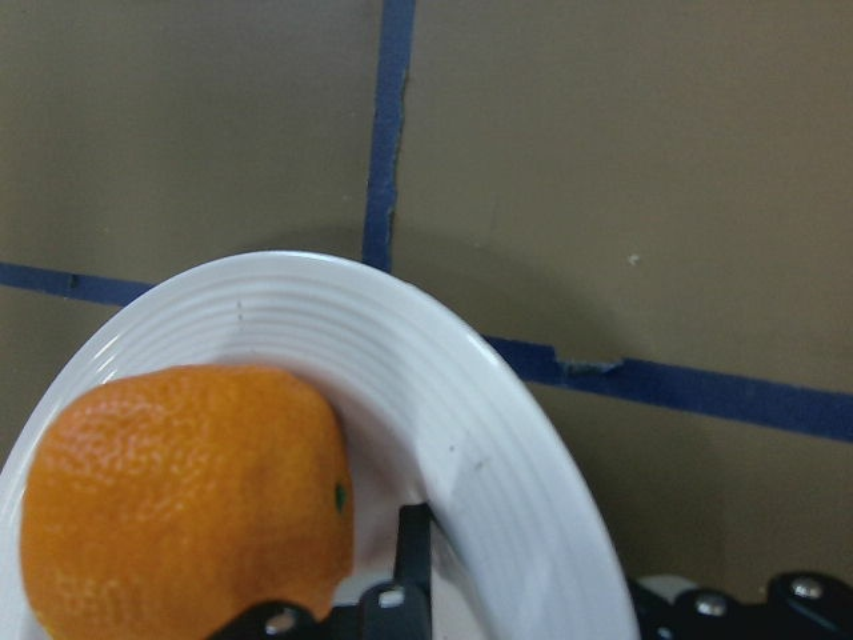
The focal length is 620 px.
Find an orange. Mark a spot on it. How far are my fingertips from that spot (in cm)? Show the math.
Where the fingertips would meet: pixel (476, 547), depth ~ 16.0 cm
Orange: pixel (180, 500), depth ~ 13.8 cm
Forward = object depth - fingertip depth = 13.8 - 16.0 = -2.2 cm
Right of the fingertips ~ -6.8 cm
Down from the fingertips ~ -1.9 cm
Straight-line distance = sqrt(forward**2 + right**2 + down**2) = sqrt((-2.2)**2 + (-6.8)**2 + (-1.9)**2) = 7.4 cm
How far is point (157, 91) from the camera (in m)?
0.211
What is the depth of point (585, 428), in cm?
14.8
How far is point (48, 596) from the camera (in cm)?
13.8
